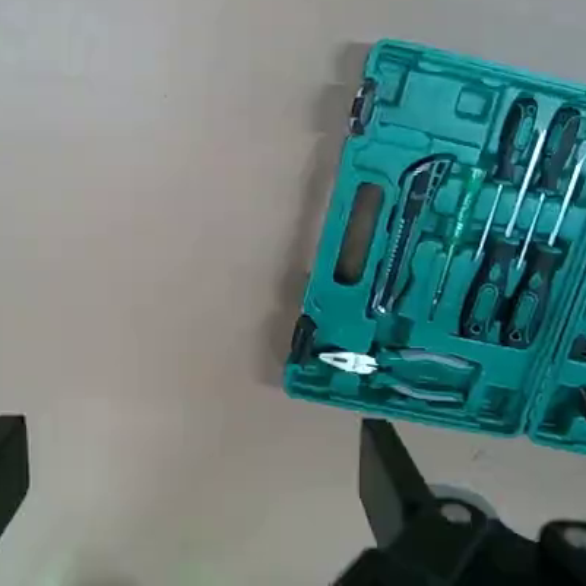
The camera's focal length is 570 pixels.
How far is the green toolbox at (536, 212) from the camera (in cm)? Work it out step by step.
Actual size ≈ 35.5 cm
Edges: (485, 432), (567, 83)
Size in the image = √((567 - 485)² + (432 - 83)²) = 359 px
Distance from the camera = focal length · actual size / size in the image = 570 · 35.5 / 359 = 56.4 cm
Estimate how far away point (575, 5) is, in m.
0.52
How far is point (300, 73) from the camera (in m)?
0.54
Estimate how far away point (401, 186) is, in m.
0.53
